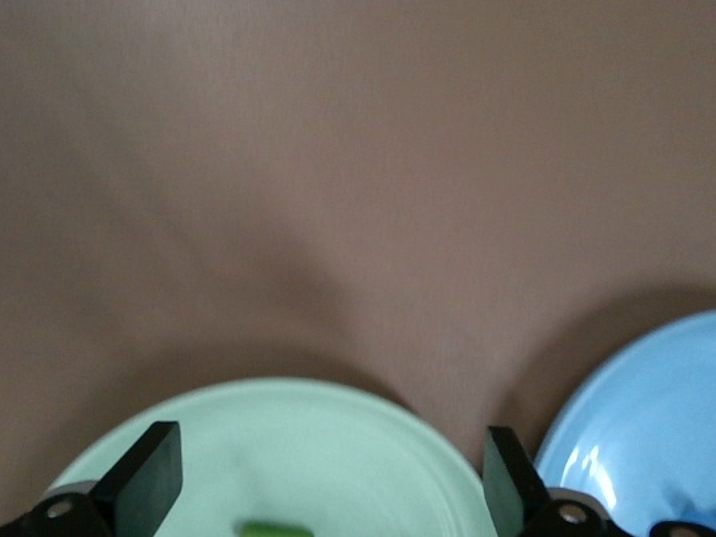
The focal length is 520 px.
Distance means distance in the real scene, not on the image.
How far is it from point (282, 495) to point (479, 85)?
0.194m

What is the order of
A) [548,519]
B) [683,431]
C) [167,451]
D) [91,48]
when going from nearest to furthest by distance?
[548,519] → [167,451] → [91,48] → [683,431]

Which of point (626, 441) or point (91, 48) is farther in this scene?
point (626, 441)

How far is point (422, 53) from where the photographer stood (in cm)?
21.7

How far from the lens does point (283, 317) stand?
21.8 cm

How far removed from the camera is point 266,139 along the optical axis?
211mm

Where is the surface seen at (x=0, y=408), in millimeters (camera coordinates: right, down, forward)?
(-141, 55, 206)

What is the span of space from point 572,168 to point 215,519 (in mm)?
217

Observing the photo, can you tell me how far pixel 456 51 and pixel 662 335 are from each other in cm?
15.4

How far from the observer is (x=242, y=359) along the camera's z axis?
0.217 m

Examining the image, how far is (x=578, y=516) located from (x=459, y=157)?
0.507 ft

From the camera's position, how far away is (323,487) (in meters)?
0.222

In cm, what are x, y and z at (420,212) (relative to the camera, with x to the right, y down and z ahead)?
(2.7, -2.4, 22.2)

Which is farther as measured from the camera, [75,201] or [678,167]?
[678,167]

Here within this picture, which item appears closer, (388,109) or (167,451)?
(167,451)

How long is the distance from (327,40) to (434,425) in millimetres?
172

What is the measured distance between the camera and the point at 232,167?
8.27 inches

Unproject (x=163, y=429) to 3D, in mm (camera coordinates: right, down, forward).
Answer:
(-53, 44, 143)

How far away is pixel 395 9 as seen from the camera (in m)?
0.213

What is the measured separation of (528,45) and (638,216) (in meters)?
0.094

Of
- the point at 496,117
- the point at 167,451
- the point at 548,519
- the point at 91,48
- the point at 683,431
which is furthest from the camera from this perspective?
the point at 683,431

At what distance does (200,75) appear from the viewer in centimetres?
20.5

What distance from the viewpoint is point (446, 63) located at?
218 millimetres
